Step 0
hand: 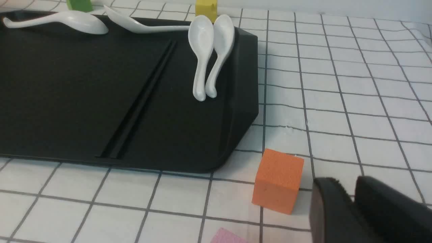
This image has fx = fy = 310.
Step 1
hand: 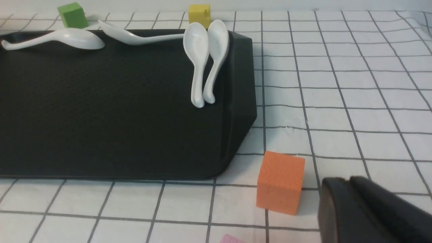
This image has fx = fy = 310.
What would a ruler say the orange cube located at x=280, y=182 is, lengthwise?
roughly 0.049 meters
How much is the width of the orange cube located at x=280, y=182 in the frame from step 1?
roughly 0.033 meters
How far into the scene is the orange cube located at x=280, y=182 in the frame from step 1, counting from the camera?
roughly 0.234 meters
